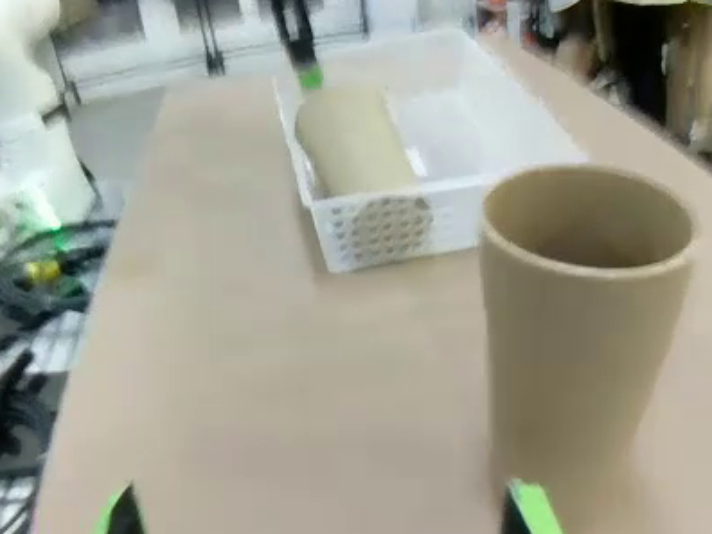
distance camera the basket at x=378, y=229

Approx. 47.6 centimeters

How far into the scene is pixel x=619, y=529, counting from the camera?

Approx. 28.8 centimeters

nearer the camera? pixel x=358, y=33 or pixel x=711, y=387

Pixel x=711, y=387

does pixel x=78, y=110 exceed 180 centimeters in distance from the camera
(yes/no)

Yes

So how far away from us is pixel x=626, y=443 in this picture?

Approx. 28.0 centimeters

Which of these is closer to the viewer: pixel x=423, y=457 or pixel x=642, y=180?

Pixel x=642, y=180

Tell me how far it is between pixel x=619, y=529 and the basket at x=378, y=229.

Approx. 27.0 centimeters

